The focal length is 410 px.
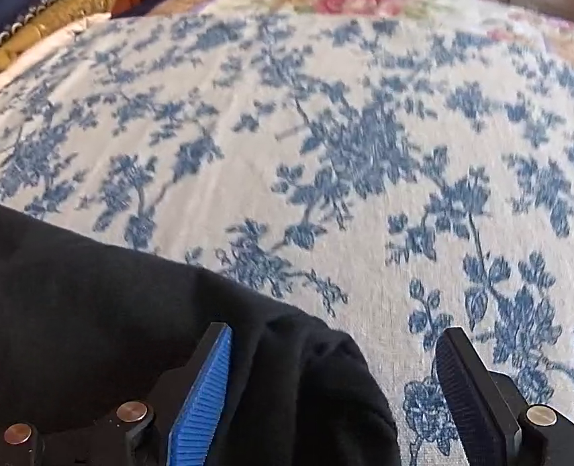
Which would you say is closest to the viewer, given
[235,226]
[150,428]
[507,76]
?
[150,428]

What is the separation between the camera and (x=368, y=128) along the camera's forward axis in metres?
0.22

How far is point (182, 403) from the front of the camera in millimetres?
79

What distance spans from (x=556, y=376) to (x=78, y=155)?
0.917ft

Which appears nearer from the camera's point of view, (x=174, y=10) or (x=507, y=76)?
(x=507, y=76)

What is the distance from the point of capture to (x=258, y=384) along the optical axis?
4.62 inches

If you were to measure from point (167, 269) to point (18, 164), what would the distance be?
0.604 feet

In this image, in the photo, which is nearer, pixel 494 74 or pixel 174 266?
pixel 174 266

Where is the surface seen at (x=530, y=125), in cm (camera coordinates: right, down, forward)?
(14.6, -6.6, 21.5)

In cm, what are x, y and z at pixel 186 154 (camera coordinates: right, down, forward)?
(-5.7, -4.3, 22.5)

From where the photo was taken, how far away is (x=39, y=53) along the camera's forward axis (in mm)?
373

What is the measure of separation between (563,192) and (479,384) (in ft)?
0.48

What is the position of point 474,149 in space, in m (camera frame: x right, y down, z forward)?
(0.100, -0.045, 0.204)

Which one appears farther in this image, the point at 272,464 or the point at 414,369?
the point at 414,369

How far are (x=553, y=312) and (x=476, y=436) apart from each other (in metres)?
0.09

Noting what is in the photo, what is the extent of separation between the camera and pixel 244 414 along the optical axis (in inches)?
4.47

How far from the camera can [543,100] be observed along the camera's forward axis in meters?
0.23

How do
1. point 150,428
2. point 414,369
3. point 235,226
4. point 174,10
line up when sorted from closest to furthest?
point 150,428
point 414,369
point 235,226
point 174,10

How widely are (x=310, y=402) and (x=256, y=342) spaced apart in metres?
0.03

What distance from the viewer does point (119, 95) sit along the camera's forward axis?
285mm

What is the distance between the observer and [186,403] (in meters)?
0.08

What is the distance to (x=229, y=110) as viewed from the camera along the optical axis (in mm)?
250

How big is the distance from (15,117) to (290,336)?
0.32 metres
